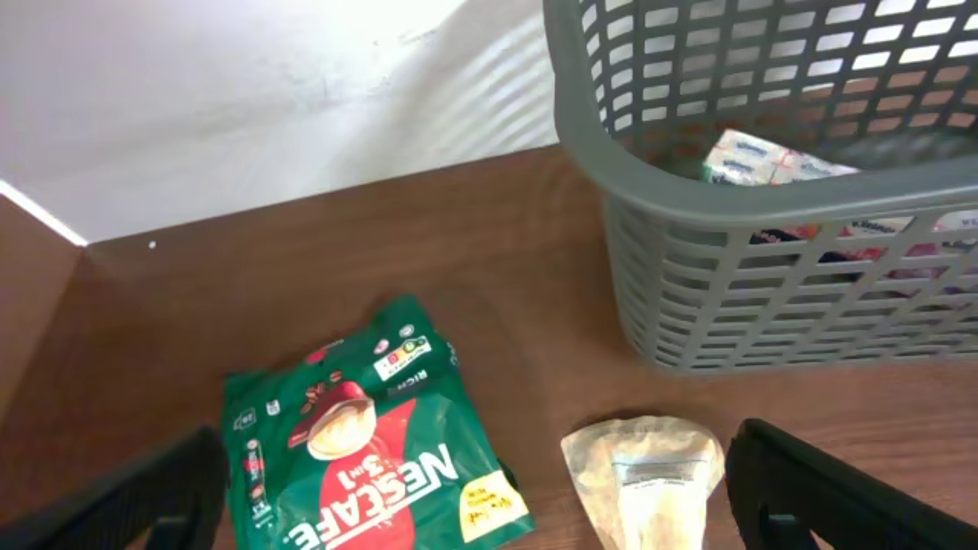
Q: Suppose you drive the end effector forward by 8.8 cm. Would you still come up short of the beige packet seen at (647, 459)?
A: yes
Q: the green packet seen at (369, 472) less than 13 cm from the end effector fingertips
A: no
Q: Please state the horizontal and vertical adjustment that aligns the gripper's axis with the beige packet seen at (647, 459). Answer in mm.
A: right 114 mm / down 204 mm
